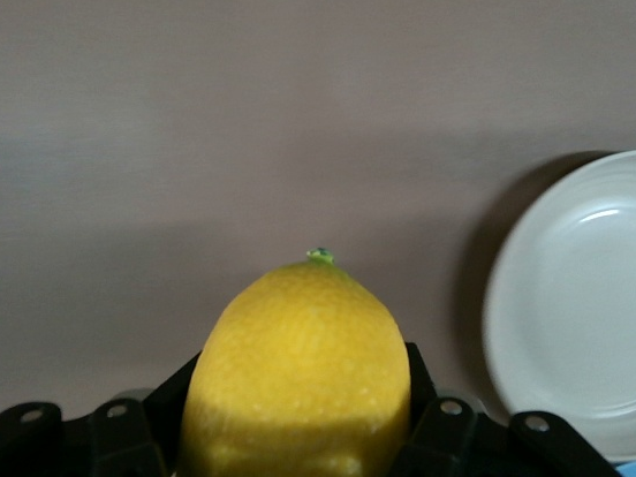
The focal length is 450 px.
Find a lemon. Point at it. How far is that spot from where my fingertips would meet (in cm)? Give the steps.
Where the fingertips would meet: at (309, 374), depth ≈ 16.4 cm
Lemon: at (300, 391), depth ≈ 10.0 cm
Ahead = object depth − fingertip depth = 10.0 − 16.4 = -6.4 cm
Right of the fingertips ≈ 0.2 cm
Down from the fingertips ≈ -2.0 cm
Straight-line distance = √(ahead² + right² + down²) = √((-6.4)² + 0.2² + (-2.0)²) = 6.7 cm
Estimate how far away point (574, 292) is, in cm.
28.0
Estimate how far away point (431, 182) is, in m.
0.270
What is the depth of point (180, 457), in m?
0.086
